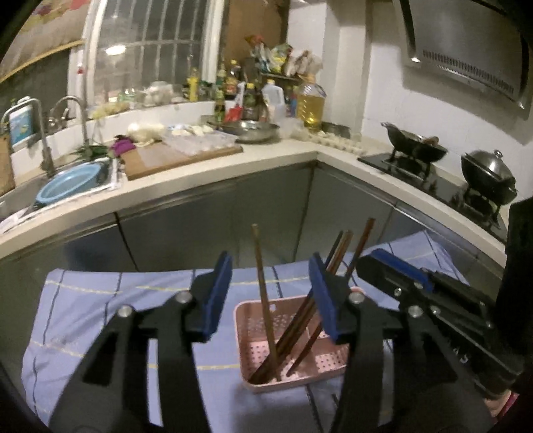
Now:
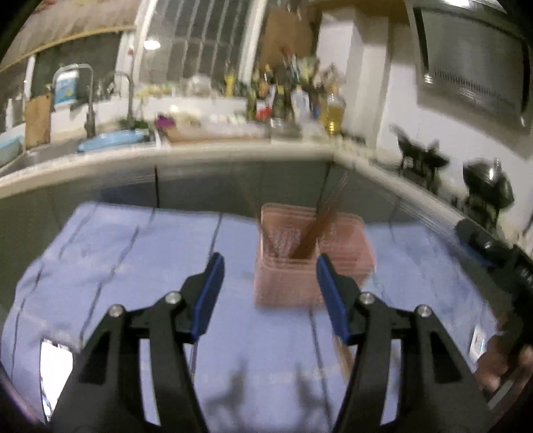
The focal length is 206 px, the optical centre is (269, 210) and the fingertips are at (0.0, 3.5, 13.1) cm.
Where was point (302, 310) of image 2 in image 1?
[299, 386]
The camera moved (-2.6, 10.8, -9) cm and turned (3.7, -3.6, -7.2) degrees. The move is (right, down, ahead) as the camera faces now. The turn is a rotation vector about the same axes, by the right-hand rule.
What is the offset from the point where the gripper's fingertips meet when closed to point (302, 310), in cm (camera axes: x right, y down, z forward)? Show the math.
Same point in image 1: (299, 386)
Lens distortion: too large to triangulate
Estimated depth ≈ 28.8 cm
Right of the camera ≈ 5.1 cm
Down from the camera ≈ 15.4 cm
Offset = (right, down, depth) - fingertips = (5.1, 15.4, 28.8) - (0.0, 3.5, 13.1) = (5.1, 11.9, 15.7) cm
Between the fingers? no
